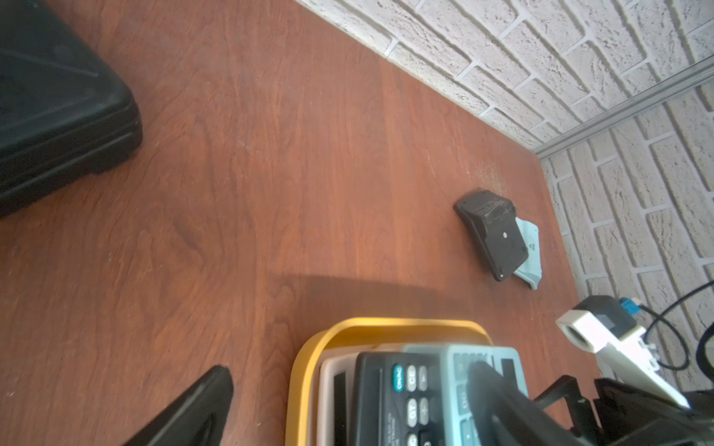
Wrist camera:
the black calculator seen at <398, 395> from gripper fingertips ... 10.9 centimetres.
